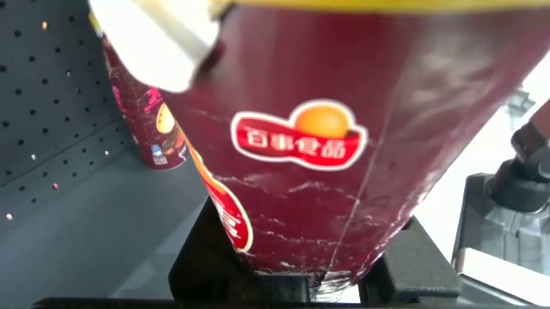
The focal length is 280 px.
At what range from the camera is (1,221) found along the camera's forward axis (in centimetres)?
28.8

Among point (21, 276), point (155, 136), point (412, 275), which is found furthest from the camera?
point (155, 136)

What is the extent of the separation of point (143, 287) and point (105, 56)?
0.787ft

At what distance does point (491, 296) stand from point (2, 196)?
0.612 meters

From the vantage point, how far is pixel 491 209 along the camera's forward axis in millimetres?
495

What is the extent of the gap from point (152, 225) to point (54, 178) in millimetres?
132

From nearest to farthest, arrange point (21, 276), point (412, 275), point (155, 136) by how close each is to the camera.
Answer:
point (412, 275)
point (21, 276)
point (155, 136)

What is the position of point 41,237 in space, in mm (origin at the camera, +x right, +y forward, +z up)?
(-246, 293, -84)

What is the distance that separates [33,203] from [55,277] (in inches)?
3.90

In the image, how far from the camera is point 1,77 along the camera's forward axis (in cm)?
25.5

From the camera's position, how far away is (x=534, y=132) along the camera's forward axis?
0.423 metres

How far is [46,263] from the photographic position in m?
0.276

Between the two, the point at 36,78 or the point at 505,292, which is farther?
the point at 505,292

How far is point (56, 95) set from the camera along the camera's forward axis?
30.2cm

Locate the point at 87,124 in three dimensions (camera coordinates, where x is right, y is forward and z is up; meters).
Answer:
(-0.233, 0.345, 0.042)

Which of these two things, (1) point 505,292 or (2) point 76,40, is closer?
(2) point 76,40

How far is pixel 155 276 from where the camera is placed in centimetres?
28.7

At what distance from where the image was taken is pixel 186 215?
1.129 feet

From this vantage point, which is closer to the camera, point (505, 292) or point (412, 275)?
point (412, 275)

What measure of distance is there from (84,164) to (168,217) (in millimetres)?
135

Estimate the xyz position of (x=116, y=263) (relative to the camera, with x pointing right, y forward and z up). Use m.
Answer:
(-0.166, 0.290, -0.110)

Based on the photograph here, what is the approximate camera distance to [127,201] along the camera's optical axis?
1.129ft

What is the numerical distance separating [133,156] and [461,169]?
611 millimetres
